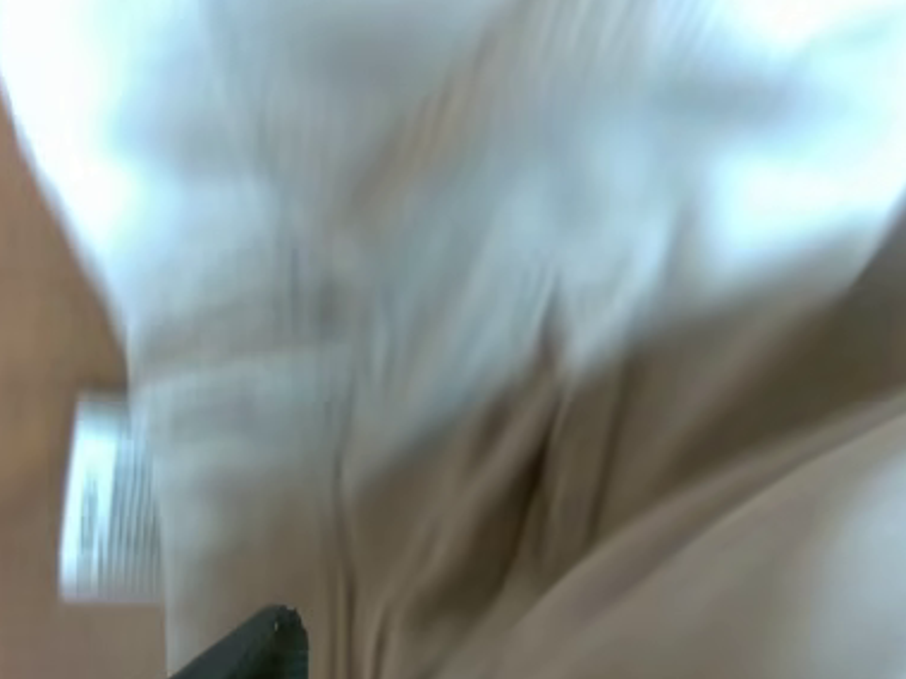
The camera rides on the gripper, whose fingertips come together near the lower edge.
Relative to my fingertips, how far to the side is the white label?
left: 3.8 inches
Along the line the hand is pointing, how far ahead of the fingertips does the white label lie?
3.2 inches
